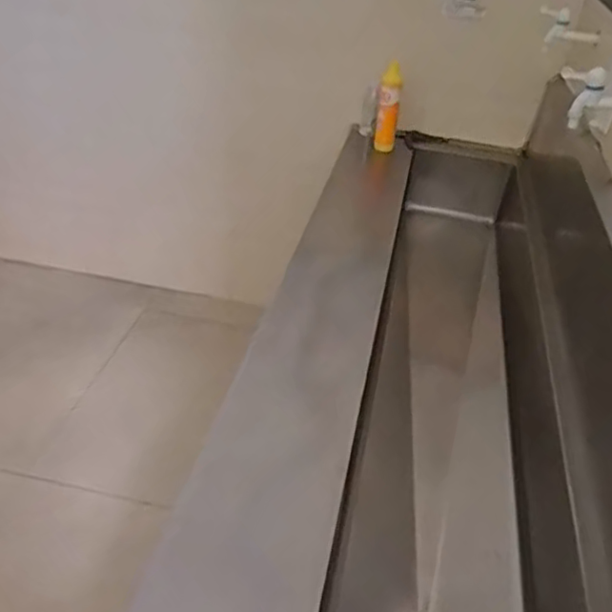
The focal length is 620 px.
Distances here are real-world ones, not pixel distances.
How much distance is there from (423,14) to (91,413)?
1.474 meters

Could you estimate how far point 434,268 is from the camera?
168.5 cm

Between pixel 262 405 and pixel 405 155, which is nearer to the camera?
pixel 262 405

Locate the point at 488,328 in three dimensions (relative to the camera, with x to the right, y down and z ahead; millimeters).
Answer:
(450, 55, 1518)

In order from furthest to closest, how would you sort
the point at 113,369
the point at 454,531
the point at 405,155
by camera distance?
the point at 113,369, the point at 405,155, the point at 454,531

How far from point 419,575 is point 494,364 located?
62.2 centimetres

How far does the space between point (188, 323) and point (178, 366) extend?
7.51 inches

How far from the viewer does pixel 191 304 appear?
7.521 ft

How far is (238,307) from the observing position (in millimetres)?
2284

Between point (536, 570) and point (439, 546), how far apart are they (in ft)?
0.482

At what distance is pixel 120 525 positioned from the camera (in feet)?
5.019

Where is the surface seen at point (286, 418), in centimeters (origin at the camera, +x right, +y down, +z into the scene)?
(-2.9, 16.6, 90.3)

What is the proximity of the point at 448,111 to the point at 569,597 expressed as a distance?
1322mm

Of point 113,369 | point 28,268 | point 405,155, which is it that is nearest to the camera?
point 405,155

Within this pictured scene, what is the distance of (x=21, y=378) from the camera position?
6.241ft

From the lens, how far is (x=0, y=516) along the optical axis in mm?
1530

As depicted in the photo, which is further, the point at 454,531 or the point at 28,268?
the point at 28,268

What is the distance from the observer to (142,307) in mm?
2257

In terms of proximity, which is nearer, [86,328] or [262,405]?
[262,405]

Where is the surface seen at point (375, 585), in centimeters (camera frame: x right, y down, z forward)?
(10.6, 43.0, 94.6)

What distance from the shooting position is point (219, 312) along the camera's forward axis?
2.275 meters

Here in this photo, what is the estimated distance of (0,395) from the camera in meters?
1.850

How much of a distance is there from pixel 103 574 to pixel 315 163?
160.4 cm
